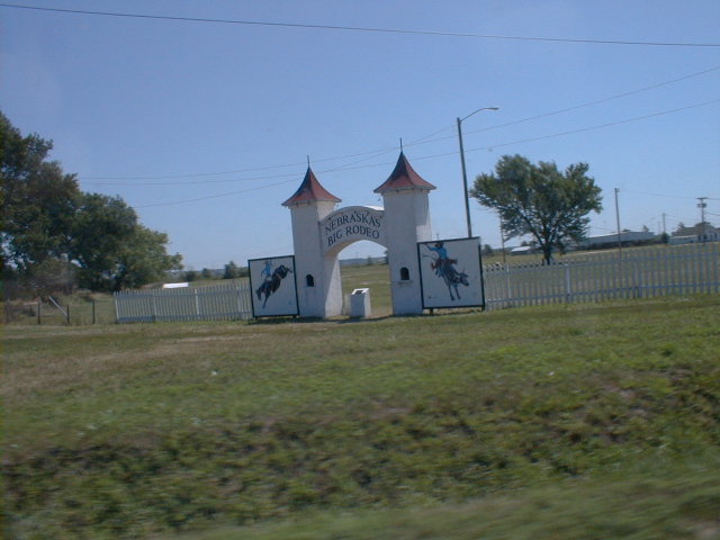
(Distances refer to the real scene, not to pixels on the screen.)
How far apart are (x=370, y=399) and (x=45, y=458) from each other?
3.98m

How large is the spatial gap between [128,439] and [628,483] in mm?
5589

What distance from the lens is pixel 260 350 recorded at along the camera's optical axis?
51.3 ft

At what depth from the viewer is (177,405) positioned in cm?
985

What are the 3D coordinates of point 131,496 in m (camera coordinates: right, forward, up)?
(-2.45, 7.59, -2.43)

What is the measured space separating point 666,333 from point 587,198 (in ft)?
100

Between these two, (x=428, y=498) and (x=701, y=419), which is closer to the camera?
(x=428, y=498)

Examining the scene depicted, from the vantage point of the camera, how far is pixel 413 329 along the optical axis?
18.9m

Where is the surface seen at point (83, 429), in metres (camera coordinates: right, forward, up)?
(-3.46, 8.88, -1.99)

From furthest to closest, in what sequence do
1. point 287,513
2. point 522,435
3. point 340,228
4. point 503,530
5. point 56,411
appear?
point 340,228
point 56,411
point 522,435
point 287,513
point 503,530

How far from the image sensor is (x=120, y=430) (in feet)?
28.7

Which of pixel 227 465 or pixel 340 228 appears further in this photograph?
pixel 340 228

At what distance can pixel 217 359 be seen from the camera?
1435cm

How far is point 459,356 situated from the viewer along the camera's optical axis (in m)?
12.3

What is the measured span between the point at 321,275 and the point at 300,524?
20160 mm

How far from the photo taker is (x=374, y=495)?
24.8ft

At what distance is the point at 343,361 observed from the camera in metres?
12.6

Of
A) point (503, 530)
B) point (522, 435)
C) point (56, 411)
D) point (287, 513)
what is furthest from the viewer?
point (56, 411)

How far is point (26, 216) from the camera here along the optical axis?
1656 inches

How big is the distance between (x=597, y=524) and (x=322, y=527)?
2.21m

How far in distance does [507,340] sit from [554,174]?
29.9 metres

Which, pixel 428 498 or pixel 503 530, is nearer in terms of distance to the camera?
pixel 503 530

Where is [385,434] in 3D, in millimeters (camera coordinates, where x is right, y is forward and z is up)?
(302, 8461, -1967)
